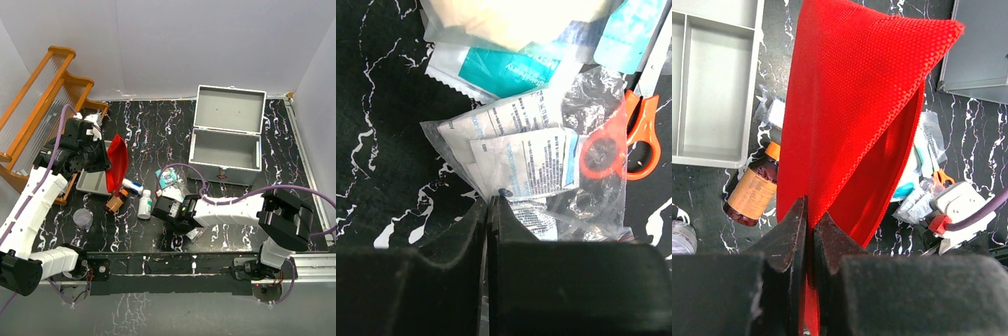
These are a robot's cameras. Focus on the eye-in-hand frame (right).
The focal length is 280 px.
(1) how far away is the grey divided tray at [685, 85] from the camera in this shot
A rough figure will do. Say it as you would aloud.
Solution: Two hundred seventy-nine millimetres
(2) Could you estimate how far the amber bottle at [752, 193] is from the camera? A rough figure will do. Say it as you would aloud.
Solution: Three hundred millimetres
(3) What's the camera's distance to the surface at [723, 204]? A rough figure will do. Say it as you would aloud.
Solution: Three hundred nine millimetres
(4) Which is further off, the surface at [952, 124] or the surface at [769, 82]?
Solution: The surface at [952, 124]
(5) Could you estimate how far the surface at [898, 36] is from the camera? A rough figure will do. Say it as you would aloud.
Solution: Eighty-five millimetres
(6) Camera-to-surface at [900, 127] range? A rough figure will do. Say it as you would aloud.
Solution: One hundred thirty-seven millimetres
